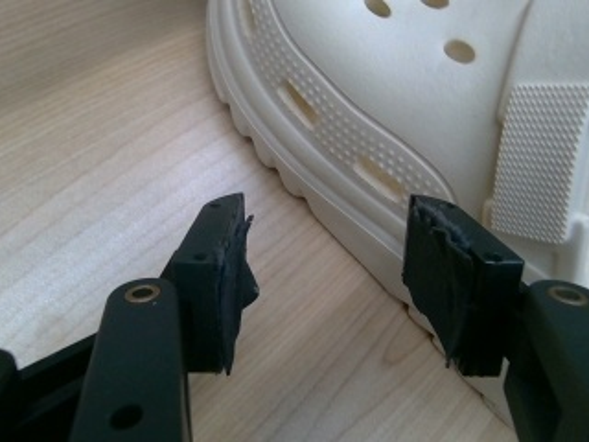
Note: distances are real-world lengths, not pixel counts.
Q: Straight-line distance, the spot at pixel (578, 232) to the spot at pixel (343, 302)? Reply in plain English.
A: The actual distance between the spot at pixel (578, 232) and the spot at pixel (343, 302) is close to 80 mm.
Q: Find the distance between the spot at pixel (497, 96) and the camera. Reply in plain English.
A: From the viewpoint of this photo, the spot at pixel (497, 96) is 101 mm away.
Q: What depth would a depth sensor at the camera report for the spot at pixel (328, 205)? Reply in plain English.
A: The camera is separated from the spot at pixel (328, 205) by 146 mm.
